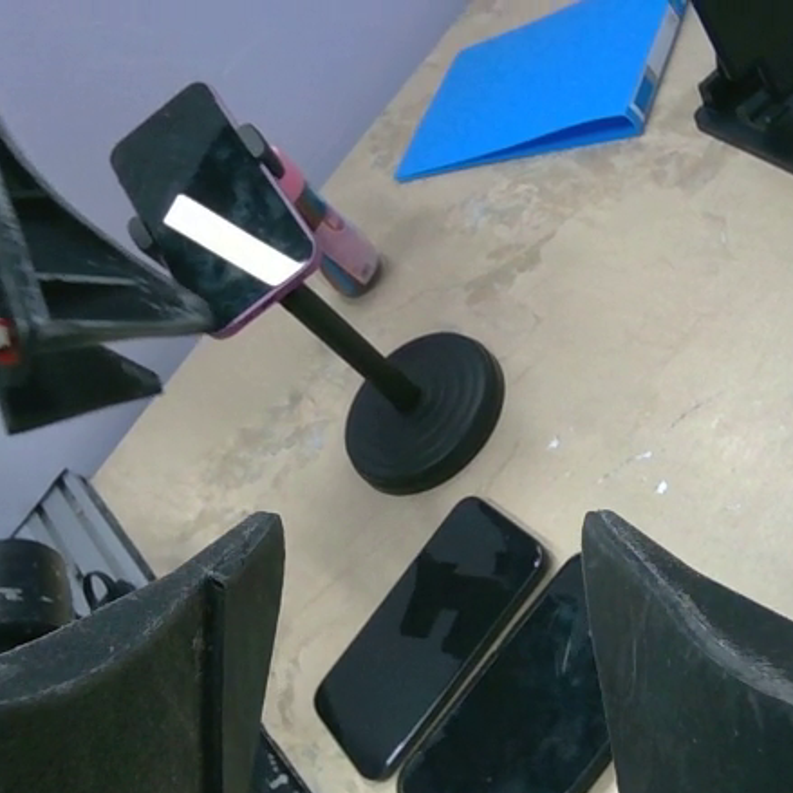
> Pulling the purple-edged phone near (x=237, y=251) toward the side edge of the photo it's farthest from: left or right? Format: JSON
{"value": "right"}
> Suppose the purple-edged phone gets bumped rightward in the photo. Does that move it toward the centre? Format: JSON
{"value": "yes"}
